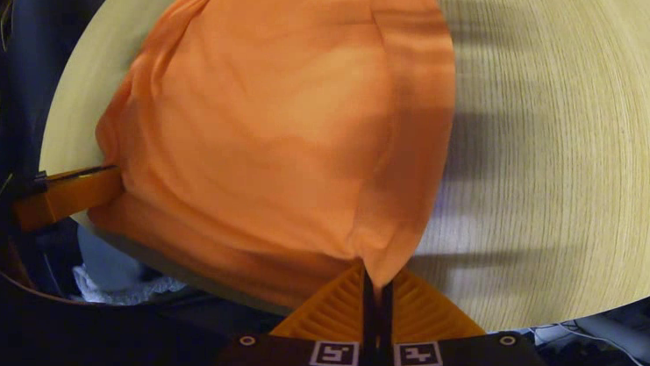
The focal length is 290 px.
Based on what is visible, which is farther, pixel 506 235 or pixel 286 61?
pixel 286 61

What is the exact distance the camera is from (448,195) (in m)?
0.138

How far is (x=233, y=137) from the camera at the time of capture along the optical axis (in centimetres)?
17.4

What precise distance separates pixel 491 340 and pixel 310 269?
4.30 inches

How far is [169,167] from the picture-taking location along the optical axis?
19.0 cm

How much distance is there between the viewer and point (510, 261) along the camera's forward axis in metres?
0.125

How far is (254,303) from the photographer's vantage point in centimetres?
17.5

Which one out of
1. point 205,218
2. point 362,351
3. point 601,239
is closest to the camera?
point 362,351

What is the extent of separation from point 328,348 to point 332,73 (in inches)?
6.06

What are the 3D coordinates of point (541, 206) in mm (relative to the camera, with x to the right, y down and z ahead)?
(116, 19, 120)

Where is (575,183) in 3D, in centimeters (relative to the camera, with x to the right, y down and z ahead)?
(13.9, 0.6, 11.2)

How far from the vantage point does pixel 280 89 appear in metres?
0.165

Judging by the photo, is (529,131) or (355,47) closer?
(529,131)

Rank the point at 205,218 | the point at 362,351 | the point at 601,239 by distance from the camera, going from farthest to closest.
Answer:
the point at 205,218 > the point at 601,239 > the point at 362,351

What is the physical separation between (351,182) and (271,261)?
0.242 feet

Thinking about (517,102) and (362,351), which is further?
(517,102)

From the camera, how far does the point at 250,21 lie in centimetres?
17.9

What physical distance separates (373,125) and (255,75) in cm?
9.1

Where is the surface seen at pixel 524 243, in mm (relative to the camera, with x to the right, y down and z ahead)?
(105, 42, 122)

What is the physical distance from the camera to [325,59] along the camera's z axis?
15.6cm

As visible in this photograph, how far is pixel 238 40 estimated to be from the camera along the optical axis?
180 millimetres

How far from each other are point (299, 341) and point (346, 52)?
167 millimetres

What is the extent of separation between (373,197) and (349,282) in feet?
0.164
